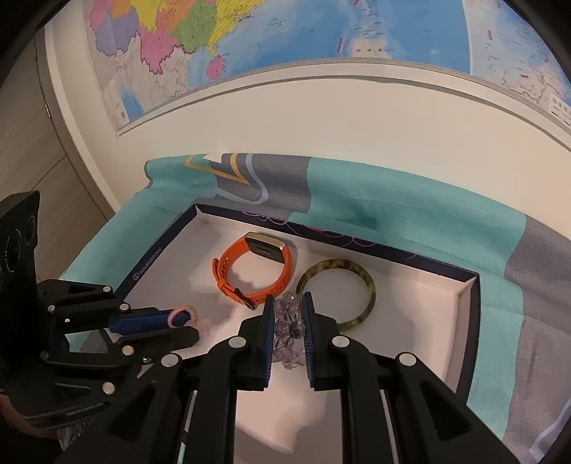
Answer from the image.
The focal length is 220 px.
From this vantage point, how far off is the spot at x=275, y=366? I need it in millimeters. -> 139 millimeters.
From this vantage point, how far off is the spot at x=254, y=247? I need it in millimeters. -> 201 millimeters.
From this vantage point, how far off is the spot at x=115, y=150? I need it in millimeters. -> 540 millimeters.
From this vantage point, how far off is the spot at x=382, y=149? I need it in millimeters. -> 187 millimeters.
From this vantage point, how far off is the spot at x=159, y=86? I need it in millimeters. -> 251 millimeters.
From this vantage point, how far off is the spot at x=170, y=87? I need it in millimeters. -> 248 millimeters.
